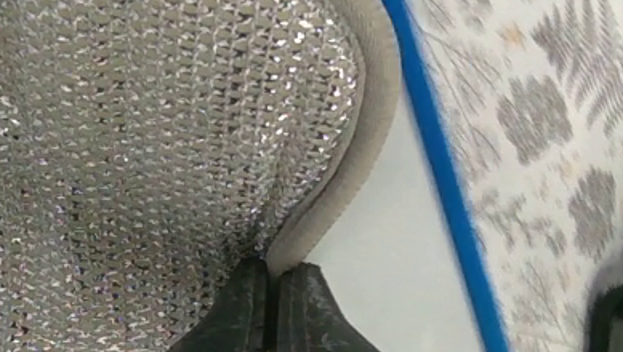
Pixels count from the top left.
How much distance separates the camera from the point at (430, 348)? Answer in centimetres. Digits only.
37.4
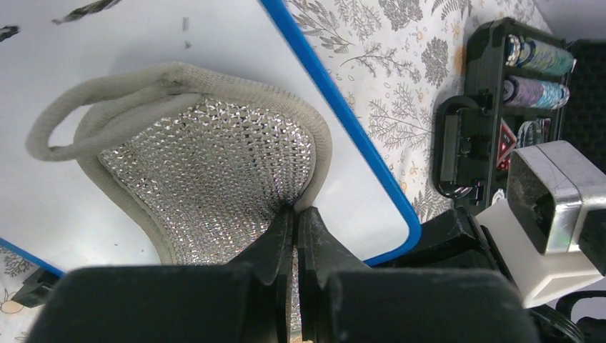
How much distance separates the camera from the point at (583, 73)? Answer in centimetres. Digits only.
51.0
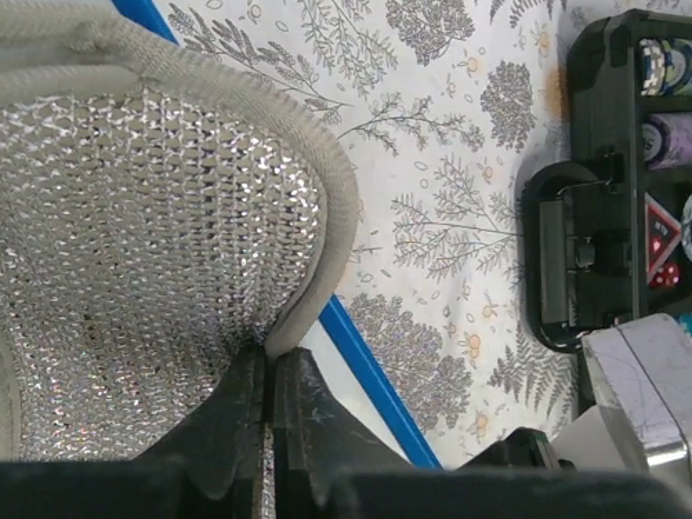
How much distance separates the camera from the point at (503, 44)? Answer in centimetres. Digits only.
42.7
